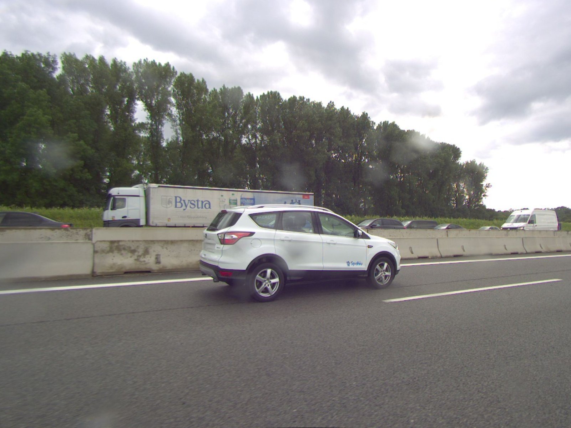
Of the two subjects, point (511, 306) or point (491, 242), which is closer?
point (511, 306)

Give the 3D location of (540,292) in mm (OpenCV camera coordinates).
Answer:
(5298, 1574, 6923)

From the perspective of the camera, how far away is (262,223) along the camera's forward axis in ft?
20.8

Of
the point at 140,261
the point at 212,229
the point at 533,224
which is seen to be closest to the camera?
the point at 140,261

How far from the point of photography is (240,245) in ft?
19.7

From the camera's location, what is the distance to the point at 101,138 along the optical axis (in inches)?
3032

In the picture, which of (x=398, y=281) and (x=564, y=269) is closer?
(x=398, y=281)

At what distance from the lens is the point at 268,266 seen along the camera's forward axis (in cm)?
625

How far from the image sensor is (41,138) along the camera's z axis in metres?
57.7

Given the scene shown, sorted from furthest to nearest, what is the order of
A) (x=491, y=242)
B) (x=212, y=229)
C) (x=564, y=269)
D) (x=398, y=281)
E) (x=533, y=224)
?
1. (x=533, y=224)
2. (x=491, y=242)
3. (x=564, y=269)
4. (x=398, y=281)
5. (x=212, y=229)

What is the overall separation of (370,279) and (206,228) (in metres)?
4.47

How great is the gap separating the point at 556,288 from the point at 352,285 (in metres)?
4.49

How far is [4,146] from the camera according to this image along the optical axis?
177 ft

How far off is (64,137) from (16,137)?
19.3 feet

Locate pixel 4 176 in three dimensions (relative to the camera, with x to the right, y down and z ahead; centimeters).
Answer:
(-4362, -560, 5822)

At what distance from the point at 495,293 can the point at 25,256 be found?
10161 mm

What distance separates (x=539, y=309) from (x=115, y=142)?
80933mm

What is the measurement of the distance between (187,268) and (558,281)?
880 cm

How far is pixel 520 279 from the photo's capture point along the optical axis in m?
8.58

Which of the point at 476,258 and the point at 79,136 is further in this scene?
the point at 79,136

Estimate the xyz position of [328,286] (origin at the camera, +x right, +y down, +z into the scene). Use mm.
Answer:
(912, 1466, 7368)

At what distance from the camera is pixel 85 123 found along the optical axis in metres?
63.6

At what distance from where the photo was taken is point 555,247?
17.8 m
